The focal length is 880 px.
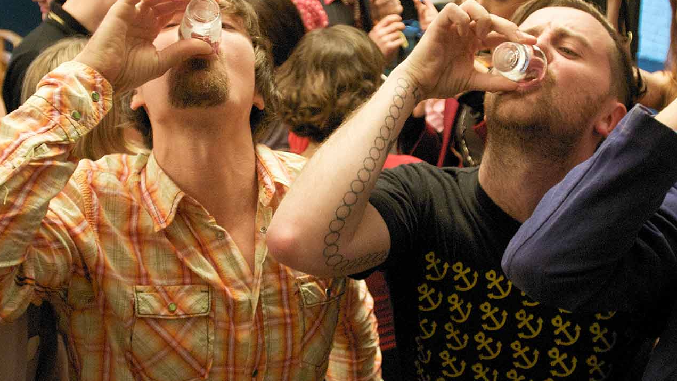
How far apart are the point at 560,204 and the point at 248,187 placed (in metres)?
0.56

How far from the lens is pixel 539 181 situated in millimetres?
1391

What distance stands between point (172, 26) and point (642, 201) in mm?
805

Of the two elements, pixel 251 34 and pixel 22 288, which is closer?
pixel 22 288

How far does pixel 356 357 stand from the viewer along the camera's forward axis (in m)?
1.63

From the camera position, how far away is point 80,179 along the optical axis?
139 centimetres

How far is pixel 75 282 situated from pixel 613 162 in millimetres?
803

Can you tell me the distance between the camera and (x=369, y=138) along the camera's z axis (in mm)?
1283

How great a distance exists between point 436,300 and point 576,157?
1.06 ft

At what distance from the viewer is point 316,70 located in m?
2.13

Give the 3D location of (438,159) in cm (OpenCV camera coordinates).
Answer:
(31, -10, 269)

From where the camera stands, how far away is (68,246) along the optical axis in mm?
1313

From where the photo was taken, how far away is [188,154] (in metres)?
1.41

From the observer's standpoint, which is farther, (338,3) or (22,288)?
(338,3)

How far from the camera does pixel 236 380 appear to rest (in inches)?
54.3

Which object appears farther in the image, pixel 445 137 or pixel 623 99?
pixel 445 137

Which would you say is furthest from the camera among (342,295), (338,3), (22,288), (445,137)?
(338,3)

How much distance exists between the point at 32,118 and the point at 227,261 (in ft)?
1.23

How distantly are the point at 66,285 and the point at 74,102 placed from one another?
0.95 feet

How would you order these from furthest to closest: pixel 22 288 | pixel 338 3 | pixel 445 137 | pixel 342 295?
pixel 338 3, pixel 445 137, pixel 342 295, pixel 22 288

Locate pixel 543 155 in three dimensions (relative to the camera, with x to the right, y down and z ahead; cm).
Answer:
(32, -6, 139)

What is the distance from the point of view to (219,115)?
142cm

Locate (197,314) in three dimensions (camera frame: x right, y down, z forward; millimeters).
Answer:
(-217, 190, 1360)
